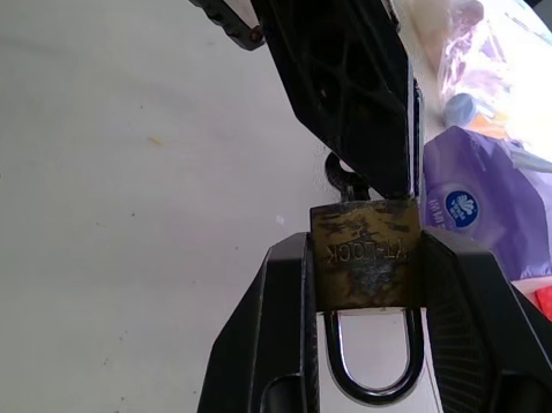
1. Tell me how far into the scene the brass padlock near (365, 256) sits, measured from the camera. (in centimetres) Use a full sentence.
Along the camera's viewing axis, the brass padlock near (365, 256) is 9.5 cm out.
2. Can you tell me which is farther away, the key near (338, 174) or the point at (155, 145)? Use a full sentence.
When the key near (338, 174) and the point at (155, 145) are compared by camera distance, the farther is the point at (155, 145).
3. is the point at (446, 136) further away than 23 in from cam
No.
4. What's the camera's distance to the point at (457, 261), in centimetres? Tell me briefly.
The point at (457, 261) is at a depth of 7.5 cm.
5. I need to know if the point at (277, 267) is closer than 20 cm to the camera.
Yes.
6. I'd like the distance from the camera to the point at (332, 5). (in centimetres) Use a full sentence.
The z-distance from the camera to the point at (332, 5) is 10.3 cm.
